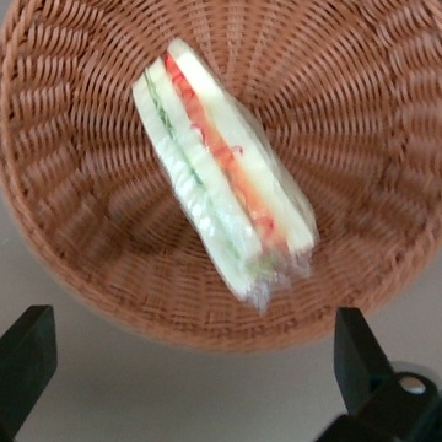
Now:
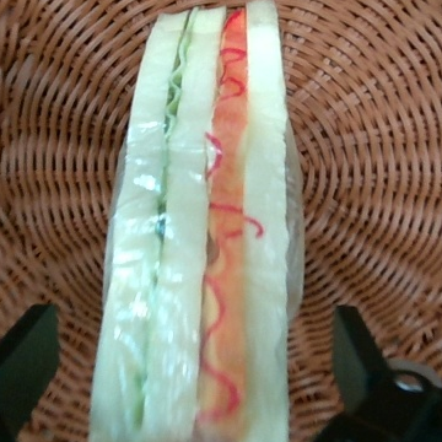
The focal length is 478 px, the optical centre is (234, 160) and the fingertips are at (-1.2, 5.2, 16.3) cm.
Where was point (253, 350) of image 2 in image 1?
[268, 200]
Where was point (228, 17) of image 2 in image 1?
[164, 61]
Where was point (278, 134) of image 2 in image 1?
[222, 102]
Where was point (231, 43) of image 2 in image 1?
[174, 73]
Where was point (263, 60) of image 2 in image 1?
[193, 72]
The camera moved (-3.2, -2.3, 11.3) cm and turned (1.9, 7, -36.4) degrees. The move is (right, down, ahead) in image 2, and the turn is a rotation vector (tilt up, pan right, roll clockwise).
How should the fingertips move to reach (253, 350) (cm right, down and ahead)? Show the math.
In image 1: (268, 200)
Lens distortion: small
Corrected for the turn = (268, 200) rotated by (-1.9, -7, 36.4) degrees = (178, 210)
Disparity in y = 210 - 350 = -140 px
Pixels from centre = 210 - 160 = 50 px
Depth = (focal length × move down - pixels from centre × move ahead) / disparity = (478 × (-2.3) - 50 × 11.3) / (-140) = (-1099.4 - 565) / (-140) = -1664.4 / (-140) = 11.9 cm
Right of the camera = (x - centre x) × depth / focal length = (253 - 234) × 11.9 / 478 = 0.5 cm
Down from the camera = (y - centre y) × depth / focal length = (350 - 160) × 11.9 / 478 = 4.7 cm
From the fingertips = (right, down, depth) - fingertips = (0.5, 4.7, 11.9) - (-1.2, 5.2, 16.3) = (1.7, -0.5, -4.4) cm
Would the fingertips close on that exact spot? maybe
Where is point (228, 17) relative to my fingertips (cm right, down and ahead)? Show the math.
In image 1: (164, 61)
Lens distortion: small
Corrected for the turn = (164, 61) rotated by (-1.9, -7, 36.4) degrees = (177, 35)
Disparity in x = 177 - 228 = -51 px
Pixels from centre = 177 - 234 = -57 px
Depth = (focal length × move right - pixels from centre × move ahead) / disparity = (478 × (-3.2) - (-57) × 11.3) / (-51) = (-1529.6 - (-644.1)) / (-51) = -885.5 / (-51) = 17.4 cm
Right of the camera = (x - centre x) × depth / focal length = (228 - 234) × 17.4 / 478 = -0.2 cm
Down from the camera = (y - centre y) × depth / focal length = (17 - 160) × 17.4 / 478 = -5.2 cm
From the fingertips = (right, down, depth) - fingertips = (-0.2, -5.2, 17.4) - (-1.2, 5.2, 16.3) = (1.0, -10.4, 1.1) cm
Would the fingertips close on that exact spot? no
